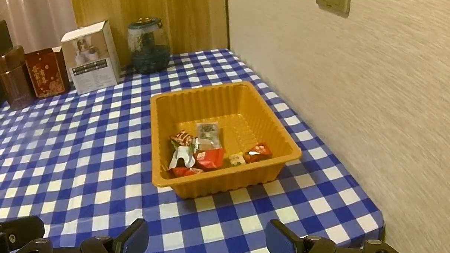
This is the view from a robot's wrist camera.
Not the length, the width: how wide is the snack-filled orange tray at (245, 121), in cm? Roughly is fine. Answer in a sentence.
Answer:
The snack-filled orange tray at (245, 121) is roughly 21 cm across.
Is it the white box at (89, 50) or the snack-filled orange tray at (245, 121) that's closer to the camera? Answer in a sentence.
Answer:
The white box at (89, 50) and the snack-filled orange tray at (245, 121) differ in depth, and the closer of them is the snack-filled orange tray.
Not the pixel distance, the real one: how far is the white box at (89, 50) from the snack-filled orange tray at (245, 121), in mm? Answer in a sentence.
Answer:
A straight line from the white box at (89, 50) to the snack-filled orange tray at (245, 121) would be 490 mm long.
